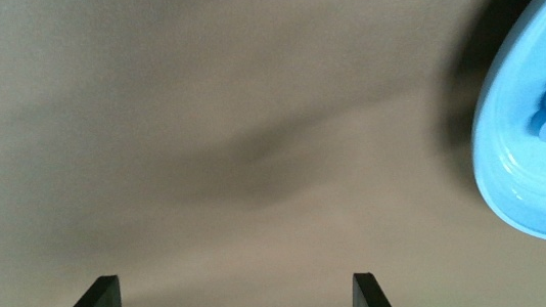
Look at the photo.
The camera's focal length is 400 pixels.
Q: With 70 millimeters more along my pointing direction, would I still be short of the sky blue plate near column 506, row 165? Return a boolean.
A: False
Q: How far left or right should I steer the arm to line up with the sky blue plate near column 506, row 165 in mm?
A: 133 millimeters right.
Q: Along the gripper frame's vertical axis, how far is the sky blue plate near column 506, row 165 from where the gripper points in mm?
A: 41 millimeters up.
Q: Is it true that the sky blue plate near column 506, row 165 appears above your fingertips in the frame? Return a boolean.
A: True.
